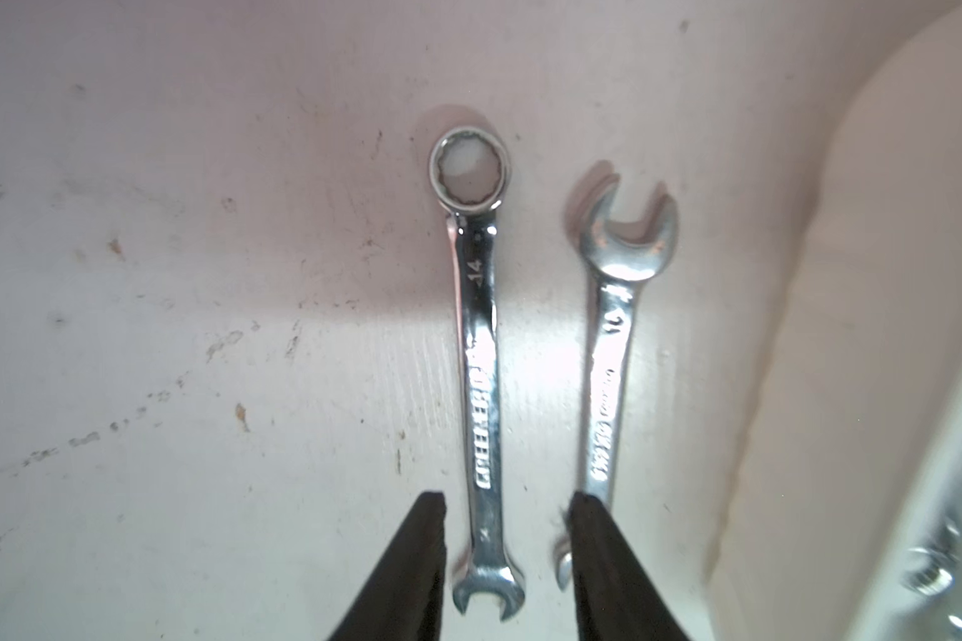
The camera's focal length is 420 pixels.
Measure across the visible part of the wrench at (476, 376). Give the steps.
True size: about 16.3 cm
Edge pixels: (467, 126), (484, 592)
Size in pixels = sqrt((484 - 467)^2 + (592 - 126)^2) = 466 px
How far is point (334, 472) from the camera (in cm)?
15.3
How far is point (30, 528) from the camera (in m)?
0.163
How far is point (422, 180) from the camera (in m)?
0.121
